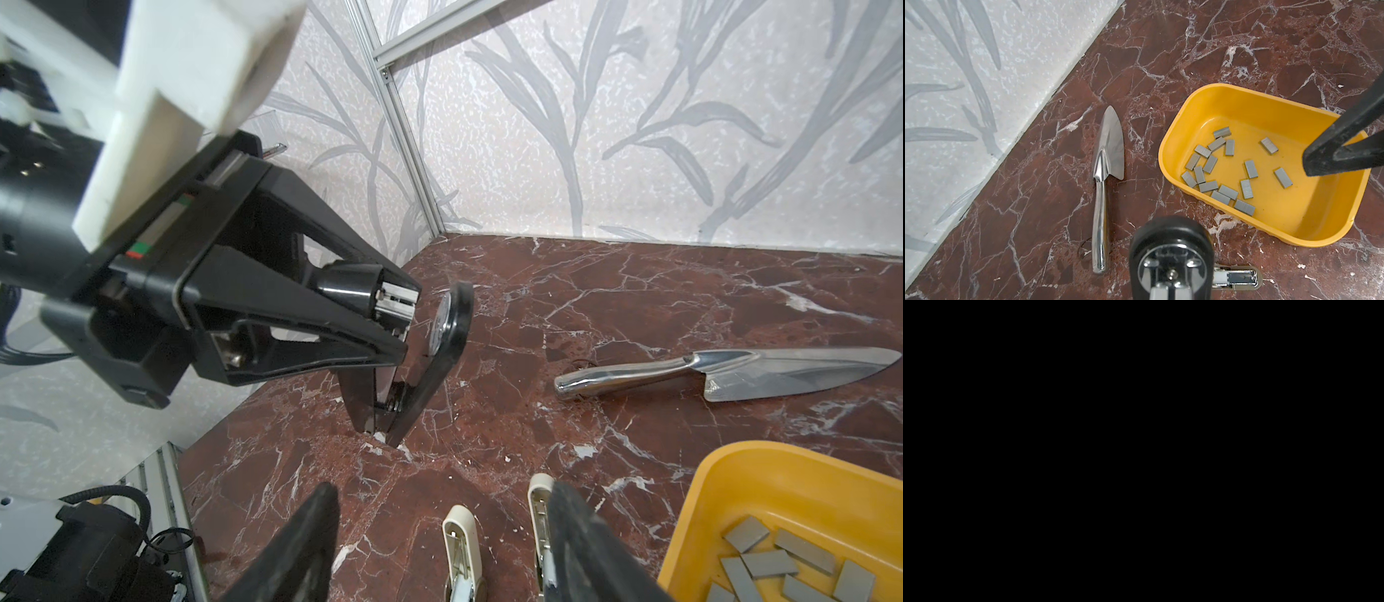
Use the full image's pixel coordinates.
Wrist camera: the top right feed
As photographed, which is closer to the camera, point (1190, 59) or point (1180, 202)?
point (1180, 202)

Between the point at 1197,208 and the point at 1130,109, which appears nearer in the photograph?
the point at 1197,208

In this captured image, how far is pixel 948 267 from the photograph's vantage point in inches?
18.07

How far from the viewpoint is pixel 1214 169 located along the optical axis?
1.224 feet

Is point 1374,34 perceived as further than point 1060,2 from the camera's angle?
No

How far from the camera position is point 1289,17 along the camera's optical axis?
1.548 ft

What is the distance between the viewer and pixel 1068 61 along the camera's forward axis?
62.7 cm

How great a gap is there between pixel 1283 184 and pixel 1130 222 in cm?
23.3

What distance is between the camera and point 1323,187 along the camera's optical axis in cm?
30.6

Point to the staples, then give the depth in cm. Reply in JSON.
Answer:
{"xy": [1210, 164], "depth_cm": 37.4}

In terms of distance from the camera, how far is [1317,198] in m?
0.303

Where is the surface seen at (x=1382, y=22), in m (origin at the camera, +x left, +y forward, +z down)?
(-0.412, 0.400, -0.205)

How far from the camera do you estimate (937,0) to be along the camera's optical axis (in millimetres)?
445

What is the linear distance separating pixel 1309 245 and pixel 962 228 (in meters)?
0.574

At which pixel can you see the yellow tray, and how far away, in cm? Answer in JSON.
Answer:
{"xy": [1316, 204], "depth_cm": 29.9}

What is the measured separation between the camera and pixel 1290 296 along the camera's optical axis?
0.266m

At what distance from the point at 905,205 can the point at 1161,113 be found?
472mm

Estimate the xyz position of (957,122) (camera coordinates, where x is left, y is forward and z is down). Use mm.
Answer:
(340, 502, -42)

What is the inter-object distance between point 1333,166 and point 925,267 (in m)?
0.639
